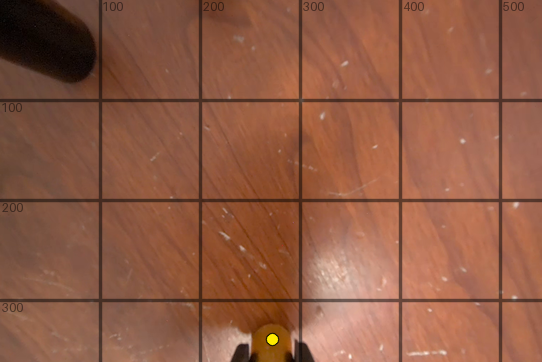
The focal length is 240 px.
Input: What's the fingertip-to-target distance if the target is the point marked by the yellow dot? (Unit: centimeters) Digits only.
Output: 0.7
